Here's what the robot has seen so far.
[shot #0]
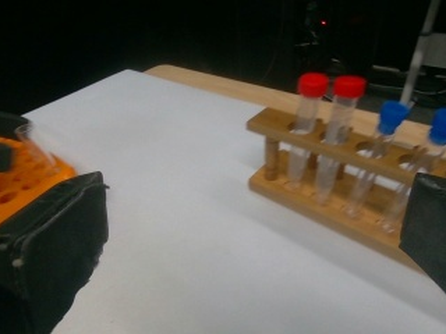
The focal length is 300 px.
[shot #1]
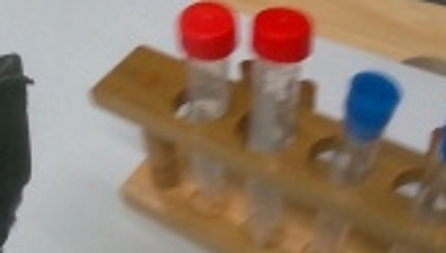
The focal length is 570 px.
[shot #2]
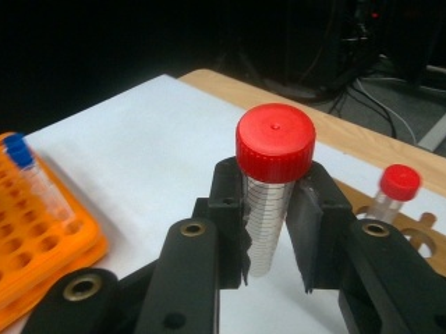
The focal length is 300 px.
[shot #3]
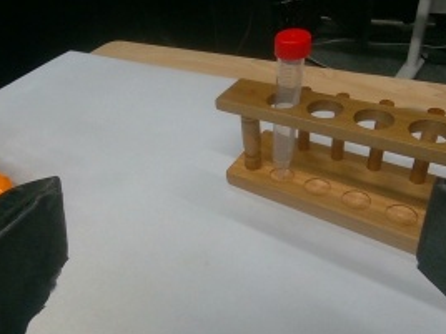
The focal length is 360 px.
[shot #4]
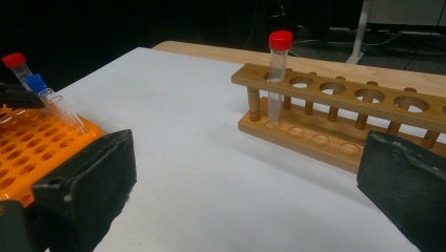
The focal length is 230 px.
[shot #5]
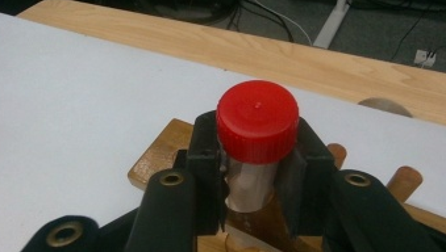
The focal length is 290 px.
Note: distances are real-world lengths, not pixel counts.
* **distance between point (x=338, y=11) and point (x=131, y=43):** 1.390 m
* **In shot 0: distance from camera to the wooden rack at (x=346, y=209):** 0.271 m
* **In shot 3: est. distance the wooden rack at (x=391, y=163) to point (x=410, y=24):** 2.053 m
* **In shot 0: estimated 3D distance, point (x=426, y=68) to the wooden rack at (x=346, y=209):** 2.040 m
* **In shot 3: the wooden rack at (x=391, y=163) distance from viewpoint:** 0.291 m
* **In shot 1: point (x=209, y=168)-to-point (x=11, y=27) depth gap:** 0.158 m
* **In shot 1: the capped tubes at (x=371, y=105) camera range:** 0.173 m
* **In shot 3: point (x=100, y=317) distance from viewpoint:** 0.234 m
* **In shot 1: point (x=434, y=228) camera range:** 0.185 m
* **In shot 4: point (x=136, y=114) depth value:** 0.390 m
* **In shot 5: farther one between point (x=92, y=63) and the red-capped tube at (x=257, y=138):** Point (x=92, y=63)
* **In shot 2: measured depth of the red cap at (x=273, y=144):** 0.080 m
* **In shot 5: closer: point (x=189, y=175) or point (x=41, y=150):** Point (x=189, y=175)
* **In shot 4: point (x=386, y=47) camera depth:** 1.619 m
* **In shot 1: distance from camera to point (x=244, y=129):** 0.223 m
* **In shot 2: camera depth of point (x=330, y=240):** 0.076 m
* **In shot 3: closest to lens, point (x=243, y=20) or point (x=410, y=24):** Point (x=243, y=20)
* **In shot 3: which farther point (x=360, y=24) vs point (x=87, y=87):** Point (x=360, y=24)
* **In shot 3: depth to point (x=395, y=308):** 0.217 m
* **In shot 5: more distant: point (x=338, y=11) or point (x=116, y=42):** Point (x=338, y=11)
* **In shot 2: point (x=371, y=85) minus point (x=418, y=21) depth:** 0.354 m
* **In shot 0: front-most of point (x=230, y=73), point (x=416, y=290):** Point (x=416, y=290)
